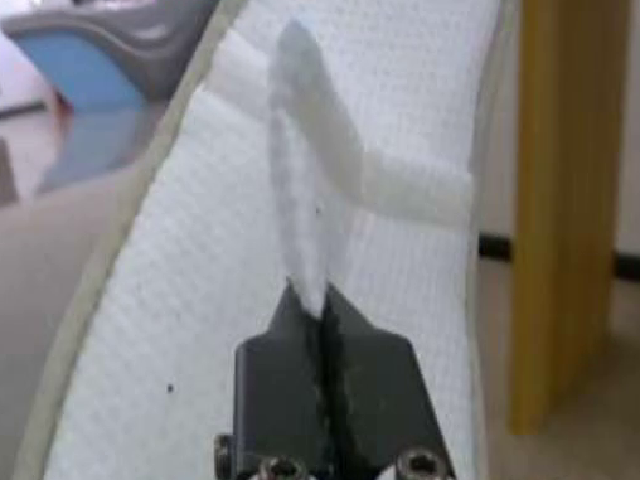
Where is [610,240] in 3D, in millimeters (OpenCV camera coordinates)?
(540, 5, 1211)

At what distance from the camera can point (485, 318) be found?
138.5 cm

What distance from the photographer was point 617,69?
3.741 ft

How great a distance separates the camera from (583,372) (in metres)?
1.17

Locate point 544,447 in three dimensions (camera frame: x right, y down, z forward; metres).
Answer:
(0.352, 0.248, 0.982)

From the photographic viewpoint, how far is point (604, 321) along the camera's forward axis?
1.25 metres

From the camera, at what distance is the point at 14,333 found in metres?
1.59

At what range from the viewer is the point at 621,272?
150.4 cm

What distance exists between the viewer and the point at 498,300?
1.47 meters

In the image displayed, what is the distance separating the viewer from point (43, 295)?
1805 mm

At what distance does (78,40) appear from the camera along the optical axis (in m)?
6.41
